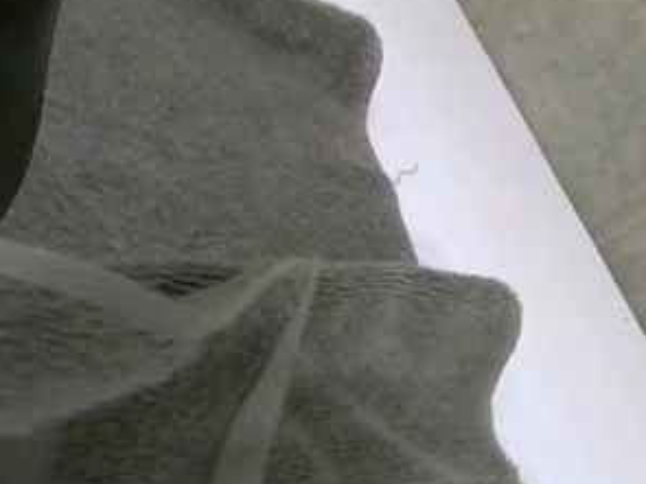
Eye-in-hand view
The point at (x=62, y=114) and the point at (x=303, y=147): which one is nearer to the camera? the point at (x=62, y=114)
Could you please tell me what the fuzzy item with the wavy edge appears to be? It appears to be a piece of grey, towel-like fabric.
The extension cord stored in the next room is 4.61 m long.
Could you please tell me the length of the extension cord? It is 4.61 m long.
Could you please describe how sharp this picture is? Rather soft and slightly blurry.
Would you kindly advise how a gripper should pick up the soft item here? Pinch a raised fold gently.
